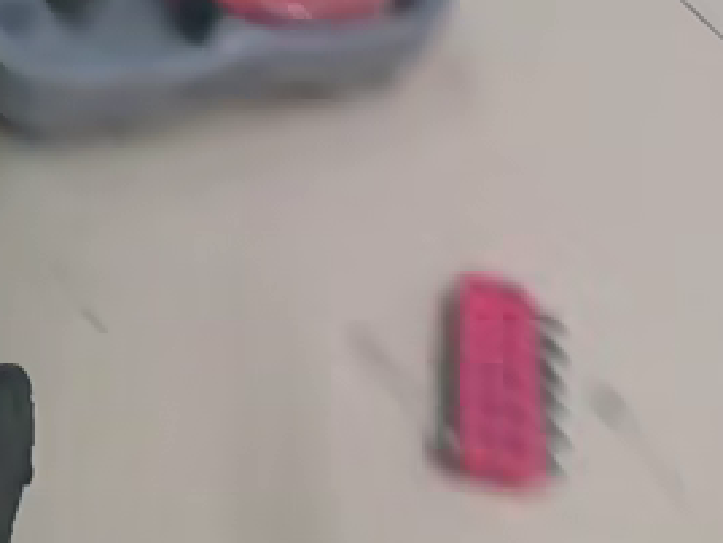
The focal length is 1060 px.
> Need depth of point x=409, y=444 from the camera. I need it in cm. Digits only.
19.9
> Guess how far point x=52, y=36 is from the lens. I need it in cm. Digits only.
22.9
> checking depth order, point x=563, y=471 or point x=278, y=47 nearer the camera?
point x=563, y=471
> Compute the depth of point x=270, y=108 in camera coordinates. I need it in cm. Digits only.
24.8
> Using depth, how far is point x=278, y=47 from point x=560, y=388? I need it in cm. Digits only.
9.8
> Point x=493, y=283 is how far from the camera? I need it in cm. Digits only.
22.5
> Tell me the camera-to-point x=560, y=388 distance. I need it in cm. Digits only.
21.9
